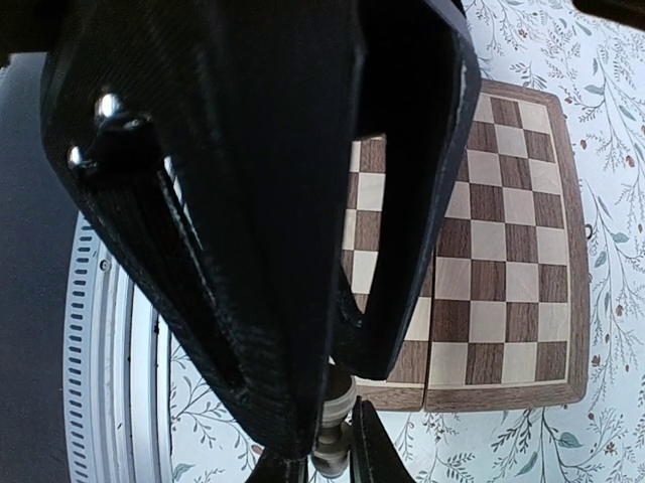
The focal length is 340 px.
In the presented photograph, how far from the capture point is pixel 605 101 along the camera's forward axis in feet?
0.971

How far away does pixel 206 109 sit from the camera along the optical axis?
0.083ft

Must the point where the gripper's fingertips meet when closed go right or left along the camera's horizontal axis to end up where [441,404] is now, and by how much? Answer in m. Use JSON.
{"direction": "right", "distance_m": 0.081}

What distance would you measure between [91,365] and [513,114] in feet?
1.491

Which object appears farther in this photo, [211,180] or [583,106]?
[583,106]

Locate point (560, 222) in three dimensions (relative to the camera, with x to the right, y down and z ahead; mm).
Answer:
(197, -14, 240)

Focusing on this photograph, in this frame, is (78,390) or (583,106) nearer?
(78,390)

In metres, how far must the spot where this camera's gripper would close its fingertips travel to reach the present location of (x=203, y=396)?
0.199

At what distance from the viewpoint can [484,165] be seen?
0.837 ft

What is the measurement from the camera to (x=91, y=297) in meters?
0.272

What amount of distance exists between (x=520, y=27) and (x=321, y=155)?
1.525ft

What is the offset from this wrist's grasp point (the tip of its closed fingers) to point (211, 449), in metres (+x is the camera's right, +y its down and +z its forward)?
(-0.094, 0.120, 0.142)

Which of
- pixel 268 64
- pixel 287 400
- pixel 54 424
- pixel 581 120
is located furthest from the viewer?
pixel 581 120

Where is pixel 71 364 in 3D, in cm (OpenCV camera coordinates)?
(-24.7, 12.2, 25.6)

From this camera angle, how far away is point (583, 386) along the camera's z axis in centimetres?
20.5

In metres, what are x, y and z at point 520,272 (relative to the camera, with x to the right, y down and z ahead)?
(0.149, 0.025, 0.232)

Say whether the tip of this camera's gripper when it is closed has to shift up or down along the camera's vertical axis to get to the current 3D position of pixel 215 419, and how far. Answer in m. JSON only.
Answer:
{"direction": "down", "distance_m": 0.093}

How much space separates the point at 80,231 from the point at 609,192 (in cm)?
54.4

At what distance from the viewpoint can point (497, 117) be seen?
0.266m

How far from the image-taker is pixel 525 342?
218 mm

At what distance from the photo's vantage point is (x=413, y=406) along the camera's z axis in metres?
0.214

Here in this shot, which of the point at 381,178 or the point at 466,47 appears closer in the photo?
the point at 466,47

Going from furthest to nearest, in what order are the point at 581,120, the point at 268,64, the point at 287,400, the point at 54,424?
the point at 581,120 → the point at 54,424 → the point at 287,400 → the point at 268,64

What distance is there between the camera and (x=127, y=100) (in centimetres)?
3.1

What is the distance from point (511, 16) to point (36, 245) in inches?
25.02

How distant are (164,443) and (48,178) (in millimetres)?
319

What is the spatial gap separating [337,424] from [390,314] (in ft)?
0.105
